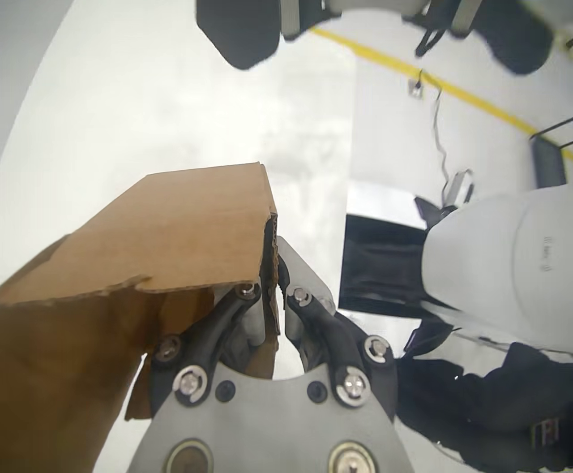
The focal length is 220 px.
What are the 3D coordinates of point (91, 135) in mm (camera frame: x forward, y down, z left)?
(330, -172, 298)

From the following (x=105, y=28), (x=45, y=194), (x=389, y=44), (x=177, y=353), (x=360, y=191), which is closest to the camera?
(x=177, y=353)

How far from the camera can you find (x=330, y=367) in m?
0.064

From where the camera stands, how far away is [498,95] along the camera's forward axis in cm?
144.6

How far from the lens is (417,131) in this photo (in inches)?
48.99

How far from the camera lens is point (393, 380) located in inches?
2.46

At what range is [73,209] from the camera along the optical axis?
31.3cm

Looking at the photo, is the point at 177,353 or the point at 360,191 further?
the point at 360,191

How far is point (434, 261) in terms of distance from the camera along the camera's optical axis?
1.296ft

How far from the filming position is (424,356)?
85.5 cm

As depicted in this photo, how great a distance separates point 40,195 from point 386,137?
144.5 cm

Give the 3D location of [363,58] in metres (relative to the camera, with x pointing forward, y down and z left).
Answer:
(1.222, -1.094, -0.539)

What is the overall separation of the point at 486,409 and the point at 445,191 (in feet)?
3.720

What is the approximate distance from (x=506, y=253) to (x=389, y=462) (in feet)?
1.120

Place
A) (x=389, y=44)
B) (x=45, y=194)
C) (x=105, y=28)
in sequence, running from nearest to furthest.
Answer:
1. (x=45, y=194)
2. (x=105, y=28)
3. (x=389, y=44)

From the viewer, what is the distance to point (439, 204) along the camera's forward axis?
1.242 meters

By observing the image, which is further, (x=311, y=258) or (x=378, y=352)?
(x=311, y=258)

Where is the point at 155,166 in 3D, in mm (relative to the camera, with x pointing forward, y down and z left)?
(350, -123, 198)

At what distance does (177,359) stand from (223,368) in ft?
0.051

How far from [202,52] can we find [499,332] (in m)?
0.688

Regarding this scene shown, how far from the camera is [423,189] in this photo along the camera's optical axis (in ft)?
4.014

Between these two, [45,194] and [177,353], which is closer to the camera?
[177,353]

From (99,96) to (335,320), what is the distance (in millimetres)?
495
